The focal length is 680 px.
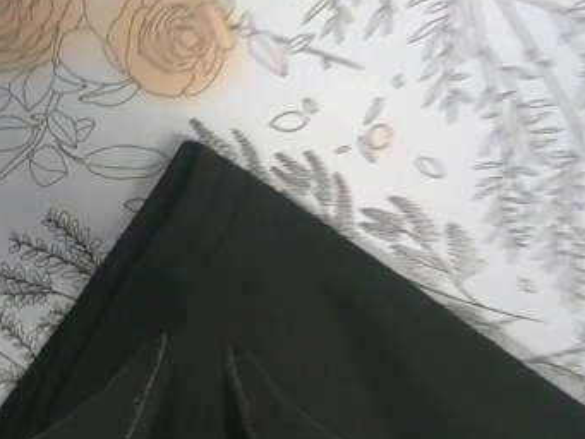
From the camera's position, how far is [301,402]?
19.0 cm

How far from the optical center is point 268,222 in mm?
172

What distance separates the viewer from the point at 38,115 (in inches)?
5.98

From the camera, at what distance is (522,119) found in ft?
0.601

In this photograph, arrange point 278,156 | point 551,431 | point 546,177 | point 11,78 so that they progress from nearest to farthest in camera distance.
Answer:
1. point 11,78
2. point 278,156
3. point 546,177
4. point 551,431

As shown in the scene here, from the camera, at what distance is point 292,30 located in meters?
0.162

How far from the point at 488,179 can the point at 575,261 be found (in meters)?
0.038

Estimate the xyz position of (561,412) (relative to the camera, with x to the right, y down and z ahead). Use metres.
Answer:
(0.081, 0.059, 0.211)

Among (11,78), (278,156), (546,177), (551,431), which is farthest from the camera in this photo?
(551,431)

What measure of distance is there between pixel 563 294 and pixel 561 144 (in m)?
0.043

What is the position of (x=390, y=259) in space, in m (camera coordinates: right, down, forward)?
(0.026, 0.011, 0.185)

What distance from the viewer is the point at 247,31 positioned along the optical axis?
15.9 centimetres

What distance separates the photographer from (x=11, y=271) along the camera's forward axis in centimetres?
15.9

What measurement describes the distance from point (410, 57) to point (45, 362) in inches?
4.72

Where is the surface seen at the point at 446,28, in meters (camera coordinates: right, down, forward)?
(0.036, -0.046, 0.172)

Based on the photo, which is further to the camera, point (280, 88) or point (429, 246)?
point (429, 246)

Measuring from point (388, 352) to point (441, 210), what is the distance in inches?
1.63

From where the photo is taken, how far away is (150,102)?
0.158m

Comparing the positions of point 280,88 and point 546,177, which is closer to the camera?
point 280,88

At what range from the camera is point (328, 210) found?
0.579 feet

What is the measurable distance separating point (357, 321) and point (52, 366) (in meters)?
0.083

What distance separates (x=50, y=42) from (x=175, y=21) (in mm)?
29

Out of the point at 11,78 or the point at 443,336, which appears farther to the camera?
the point at 443,336
